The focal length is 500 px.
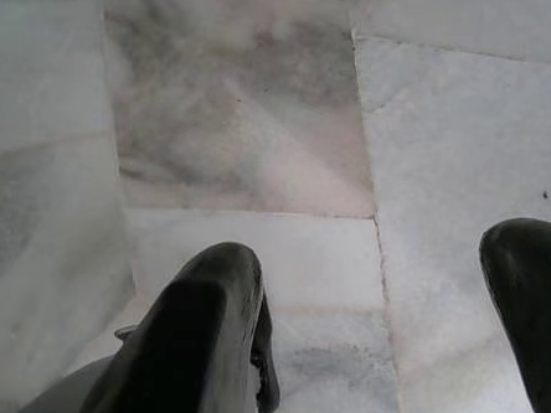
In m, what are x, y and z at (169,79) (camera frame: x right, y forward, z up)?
(-0.138, 0.668, 0.165)

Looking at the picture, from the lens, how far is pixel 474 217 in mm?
634

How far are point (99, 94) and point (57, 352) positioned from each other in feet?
1.120

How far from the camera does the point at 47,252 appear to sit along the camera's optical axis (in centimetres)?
66.0

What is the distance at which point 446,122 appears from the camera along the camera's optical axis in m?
0.647

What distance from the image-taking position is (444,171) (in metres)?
0.641

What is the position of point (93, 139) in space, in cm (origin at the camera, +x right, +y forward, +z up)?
(-23.7, 66.7, 8.7)

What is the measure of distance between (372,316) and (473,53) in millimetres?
367

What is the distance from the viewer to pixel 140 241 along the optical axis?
65.3 centimetres

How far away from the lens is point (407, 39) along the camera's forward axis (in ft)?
2.159

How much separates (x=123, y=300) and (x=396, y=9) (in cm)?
52.1

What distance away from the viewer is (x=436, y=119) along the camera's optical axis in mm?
647

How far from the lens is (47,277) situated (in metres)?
0.658

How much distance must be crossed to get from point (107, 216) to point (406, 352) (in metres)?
0.424

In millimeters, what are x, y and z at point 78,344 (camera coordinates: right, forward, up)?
(-255, 649, -179)

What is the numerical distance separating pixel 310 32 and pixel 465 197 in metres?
0.294

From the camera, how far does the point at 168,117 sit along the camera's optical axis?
0.664m

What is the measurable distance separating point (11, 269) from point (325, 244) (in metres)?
0.412
